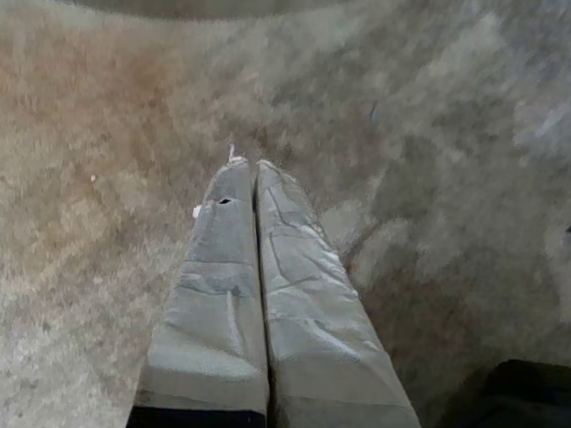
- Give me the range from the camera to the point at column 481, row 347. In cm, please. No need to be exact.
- 61 centimetres
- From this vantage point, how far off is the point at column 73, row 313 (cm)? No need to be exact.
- 54 centimetres
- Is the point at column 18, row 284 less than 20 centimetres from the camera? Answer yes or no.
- No
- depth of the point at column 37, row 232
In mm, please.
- 539 millimetres
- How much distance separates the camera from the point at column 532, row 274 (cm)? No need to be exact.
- 62 centimetres
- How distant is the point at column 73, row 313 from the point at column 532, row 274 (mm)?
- 488 millimetres
